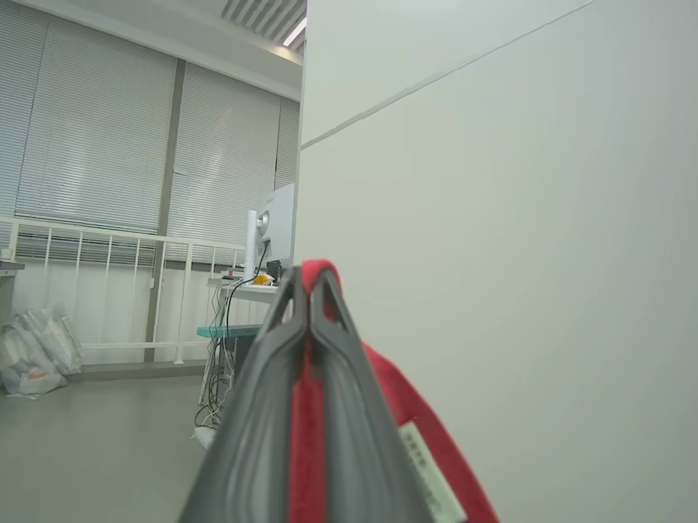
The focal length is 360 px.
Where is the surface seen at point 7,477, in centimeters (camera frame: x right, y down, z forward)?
(-93.4, 59.9, 85.6)

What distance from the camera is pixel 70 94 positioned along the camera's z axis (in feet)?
6.17

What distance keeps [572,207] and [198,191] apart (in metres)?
2.21

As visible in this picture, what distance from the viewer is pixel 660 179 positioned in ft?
1.71

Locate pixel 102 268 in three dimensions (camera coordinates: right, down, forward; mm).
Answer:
(-1436, 40, 1934)

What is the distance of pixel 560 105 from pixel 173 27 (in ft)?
7.49

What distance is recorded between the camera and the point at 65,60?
1.87 metres

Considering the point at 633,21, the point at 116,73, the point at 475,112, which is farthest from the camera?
the point at 116,73

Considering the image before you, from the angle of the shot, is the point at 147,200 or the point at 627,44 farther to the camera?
the point at 147,200

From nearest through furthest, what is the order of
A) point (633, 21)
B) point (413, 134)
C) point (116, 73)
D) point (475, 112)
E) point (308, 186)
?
1. point (633, 21)
2. point (475, 112)
3. point (413, 134)
4. point (308, 186)
5. point (116, 73)

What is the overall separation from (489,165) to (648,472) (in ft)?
1.74

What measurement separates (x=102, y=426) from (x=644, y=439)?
159.4cm

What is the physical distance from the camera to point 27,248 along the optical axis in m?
1.73

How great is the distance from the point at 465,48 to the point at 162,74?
7.184 ft

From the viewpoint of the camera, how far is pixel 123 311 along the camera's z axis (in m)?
1.98

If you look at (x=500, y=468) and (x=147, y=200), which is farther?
(x=147, y=200)

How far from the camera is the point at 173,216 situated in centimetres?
218.7

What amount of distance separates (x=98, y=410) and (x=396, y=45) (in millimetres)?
1760

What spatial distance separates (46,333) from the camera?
148.6cm

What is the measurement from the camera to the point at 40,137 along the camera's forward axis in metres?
1.79

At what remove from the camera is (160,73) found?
2192mm

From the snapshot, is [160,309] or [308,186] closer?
[308,186]

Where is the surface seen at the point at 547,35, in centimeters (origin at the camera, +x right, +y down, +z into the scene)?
(35.6, -40.6, 65.6)
